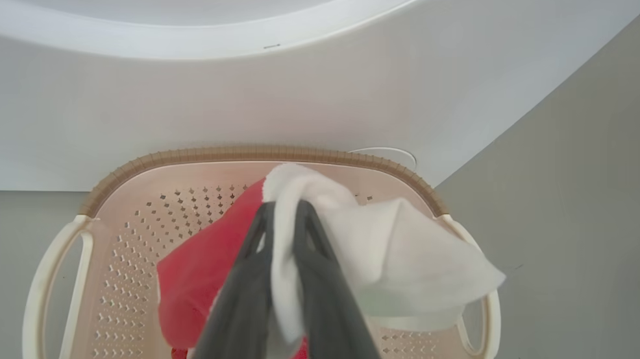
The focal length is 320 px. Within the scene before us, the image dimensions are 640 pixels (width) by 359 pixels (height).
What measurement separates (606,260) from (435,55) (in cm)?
45.9

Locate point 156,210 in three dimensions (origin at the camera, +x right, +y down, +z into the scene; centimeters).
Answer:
(-15.3, 3.0, 28.4)

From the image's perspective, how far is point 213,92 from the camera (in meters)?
0.212

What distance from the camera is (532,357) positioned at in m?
0.385

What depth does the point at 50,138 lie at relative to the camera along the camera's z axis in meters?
0.234

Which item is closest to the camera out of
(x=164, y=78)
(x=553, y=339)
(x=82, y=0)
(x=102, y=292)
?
(x=82, y=0)

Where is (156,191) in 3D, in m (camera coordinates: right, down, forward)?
(-0.144, 0.012, 0.266)

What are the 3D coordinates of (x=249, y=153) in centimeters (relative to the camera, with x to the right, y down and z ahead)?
(-6.1, -2.1, 26.9)

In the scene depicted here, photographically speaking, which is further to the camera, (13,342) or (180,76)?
(13,342)

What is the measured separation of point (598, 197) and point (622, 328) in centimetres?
19.0

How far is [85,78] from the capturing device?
0.598ft

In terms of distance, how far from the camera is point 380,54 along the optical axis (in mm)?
199

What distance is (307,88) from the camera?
219mm

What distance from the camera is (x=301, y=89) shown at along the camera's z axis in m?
0.219

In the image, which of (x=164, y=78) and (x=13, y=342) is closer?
(x=164, y=78)

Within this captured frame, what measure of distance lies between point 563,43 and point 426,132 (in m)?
0.115

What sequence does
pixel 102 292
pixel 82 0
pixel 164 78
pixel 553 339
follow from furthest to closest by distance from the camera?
pixel 553 339 > pixel 102 292 > pixel 164 78 > pixel 82 0

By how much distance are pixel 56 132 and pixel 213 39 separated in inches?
6.37

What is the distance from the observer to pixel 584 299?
0.433 metres

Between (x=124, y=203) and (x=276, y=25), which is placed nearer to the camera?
(x=276, y=25)

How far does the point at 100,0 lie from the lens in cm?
15.2

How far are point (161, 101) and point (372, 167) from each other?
186mm

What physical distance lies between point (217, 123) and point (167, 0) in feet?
0.333
